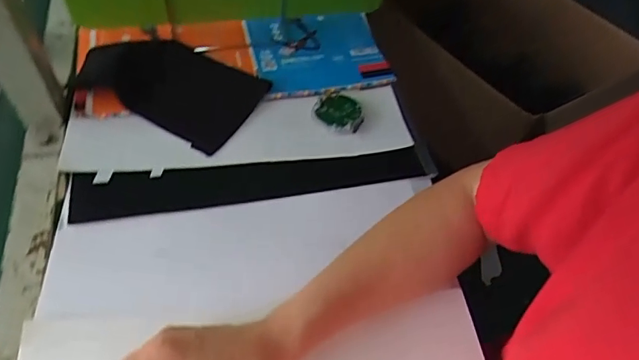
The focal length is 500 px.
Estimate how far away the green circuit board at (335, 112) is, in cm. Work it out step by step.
Endpoints: (315, 103), (363, 122)
Real size ≈ 5.8 cm
Apparent size = √((363 - 315)² + (122 - 103)²) = 52 px
Distance from the camera = focal length · real size / apparent size = 500 · 5.8 / 52 = 55.8 cm
